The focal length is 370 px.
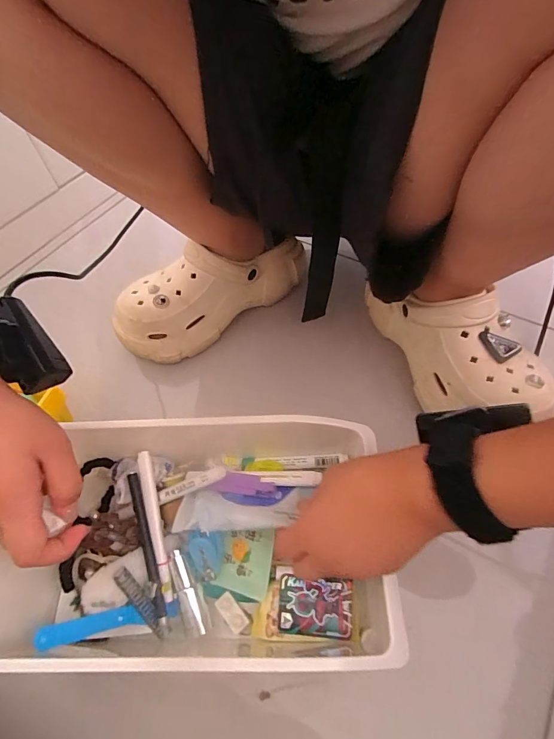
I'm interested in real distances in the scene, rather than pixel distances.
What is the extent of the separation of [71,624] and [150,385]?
0.296 meters

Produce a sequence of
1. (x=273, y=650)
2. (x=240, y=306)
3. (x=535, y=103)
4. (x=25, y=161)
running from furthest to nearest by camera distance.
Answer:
(x=25, y=161)
(x=240, y=306)
(x=273, y=650)
(x=535, y=103)

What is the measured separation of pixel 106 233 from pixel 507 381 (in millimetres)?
653

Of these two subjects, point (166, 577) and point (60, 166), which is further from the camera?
point (60, 166)

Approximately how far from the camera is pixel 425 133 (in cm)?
23.3

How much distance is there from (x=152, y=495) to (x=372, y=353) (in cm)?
31.2

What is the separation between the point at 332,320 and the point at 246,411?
179mm

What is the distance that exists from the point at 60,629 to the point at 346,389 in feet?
1.222

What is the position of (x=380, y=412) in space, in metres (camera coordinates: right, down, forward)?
(0.128, 0.053, 0.460)

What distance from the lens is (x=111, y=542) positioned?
33.7cm

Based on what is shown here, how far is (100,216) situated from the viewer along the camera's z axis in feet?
2.134

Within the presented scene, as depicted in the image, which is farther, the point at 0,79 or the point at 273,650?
the point at 273,650

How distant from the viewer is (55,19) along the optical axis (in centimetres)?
19.2

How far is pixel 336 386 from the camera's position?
0.504 m

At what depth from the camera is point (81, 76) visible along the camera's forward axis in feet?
0.704

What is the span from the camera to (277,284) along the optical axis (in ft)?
1.641

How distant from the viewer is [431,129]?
0.747 ft

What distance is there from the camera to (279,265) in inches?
19.33

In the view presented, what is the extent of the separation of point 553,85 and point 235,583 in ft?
1.260

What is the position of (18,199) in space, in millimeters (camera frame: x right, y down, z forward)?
(-386, -254, 560)

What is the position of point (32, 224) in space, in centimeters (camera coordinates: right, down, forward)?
(-38.0, -22.4, 58.0)

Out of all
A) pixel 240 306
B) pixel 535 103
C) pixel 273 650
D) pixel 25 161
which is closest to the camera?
pixel 535 103

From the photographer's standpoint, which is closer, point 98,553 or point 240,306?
point 98,553
